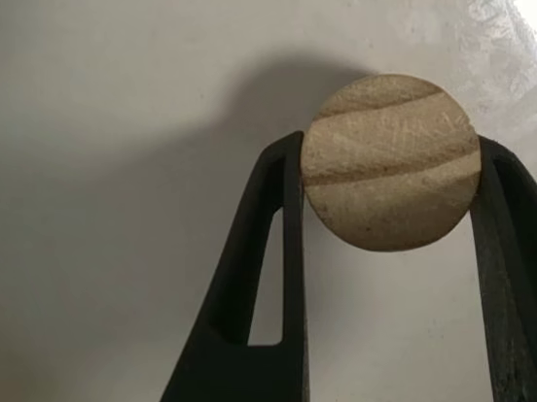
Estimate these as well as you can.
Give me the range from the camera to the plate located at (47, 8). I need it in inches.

About 5.0 inches.

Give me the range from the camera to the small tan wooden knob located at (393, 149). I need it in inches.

About 4.3 inches.

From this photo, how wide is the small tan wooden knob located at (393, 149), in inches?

About 1.2 inches.

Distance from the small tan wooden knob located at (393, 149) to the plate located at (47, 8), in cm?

About 7.6 centimeters.

